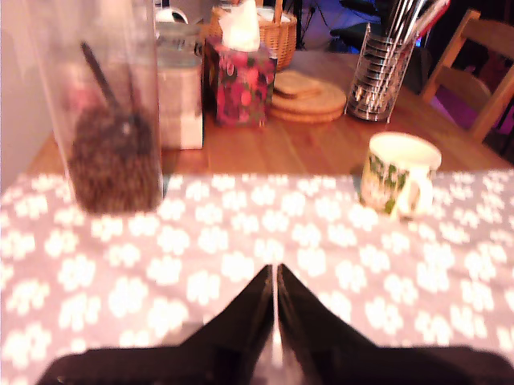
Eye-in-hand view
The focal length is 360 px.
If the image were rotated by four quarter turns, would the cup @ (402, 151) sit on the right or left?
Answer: right
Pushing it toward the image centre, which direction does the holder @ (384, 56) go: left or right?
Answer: left
